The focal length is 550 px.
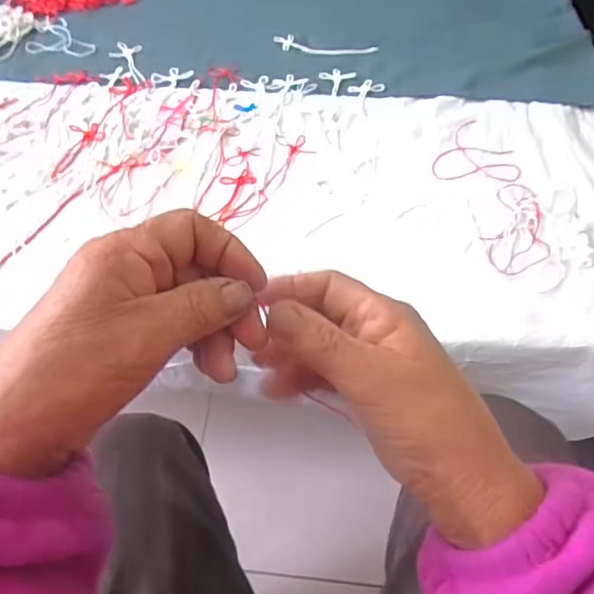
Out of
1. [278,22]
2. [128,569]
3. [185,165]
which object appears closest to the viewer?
[128,569]

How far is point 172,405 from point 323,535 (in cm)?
33.0

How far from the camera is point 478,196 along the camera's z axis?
0.684 metres

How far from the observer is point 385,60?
2.832ft

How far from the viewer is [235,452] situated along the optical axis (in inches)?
36.65

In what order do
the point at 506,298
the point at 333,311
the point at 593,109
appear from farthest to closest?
the point at 593,109 → the point at 506,298 → the point at 333,311

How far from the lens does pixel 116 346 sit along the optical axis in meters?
0.198

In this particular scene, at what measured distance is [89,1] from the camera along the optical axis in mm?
969

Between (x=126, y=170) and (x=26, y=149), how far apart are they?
147mm

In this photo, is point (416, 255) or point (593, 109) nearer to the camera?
point (416, 255)

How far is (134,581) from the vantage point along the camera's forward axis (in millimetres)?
412

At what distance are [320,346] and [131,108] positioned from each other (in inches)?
25.99

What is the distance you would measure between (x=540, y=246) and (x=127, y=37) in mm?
727

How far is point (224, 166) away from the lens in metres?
0.711

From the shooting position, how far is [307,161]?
718 mm

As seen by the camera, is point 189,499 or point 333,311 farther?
point 189,499

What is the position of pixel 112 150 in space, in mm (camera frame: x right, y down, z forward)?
(-245, -195, 725)

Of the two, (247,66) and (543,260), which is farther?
(247,66)

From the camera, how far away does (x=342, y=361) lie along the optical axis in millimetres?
239

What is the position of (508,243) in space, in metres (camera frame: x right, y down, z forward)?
(0.245, -0.063, 0.634)

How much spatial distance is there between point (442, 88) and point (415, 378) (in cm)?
70.1

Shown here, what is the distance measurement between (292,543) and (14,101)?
807 mm

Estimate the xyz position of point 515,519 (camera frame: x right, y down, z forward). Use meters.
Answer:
(0.091, 0.093, 0.228)
